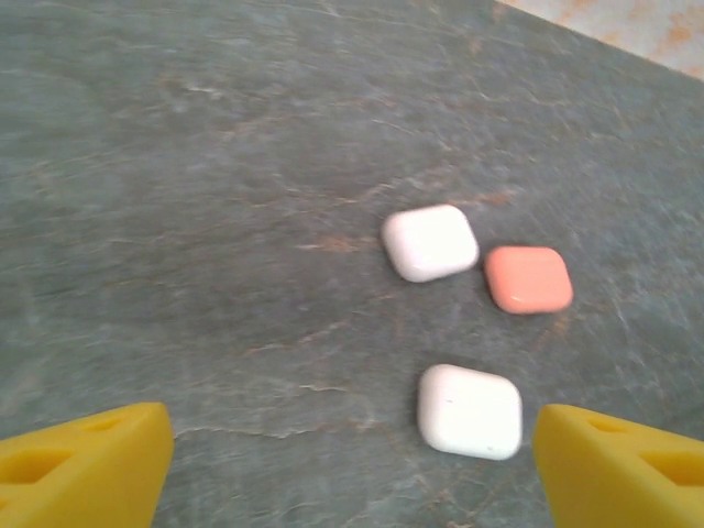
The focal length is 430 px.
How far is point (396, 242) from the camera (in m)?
0.255
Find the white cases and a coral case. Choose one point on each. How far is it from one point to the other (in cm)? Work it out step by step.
White cases: pixel (430, 242), depth ≈ 25.7 cm
Coral case: pixel (528, 278), depth ≈ 27.3 cm
Gap across the image ≈ 6.9 cm
Depth gap = 27.3 - 25.7 = 1.6 cm
Straight-line distance = sqrt(gap across the image^2 + depth gap^2) = sqrt(6.9^2 + 1.6^2) = 7.1 cm
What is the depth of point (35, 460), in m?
0.070
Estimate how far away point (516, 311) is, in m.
0.271
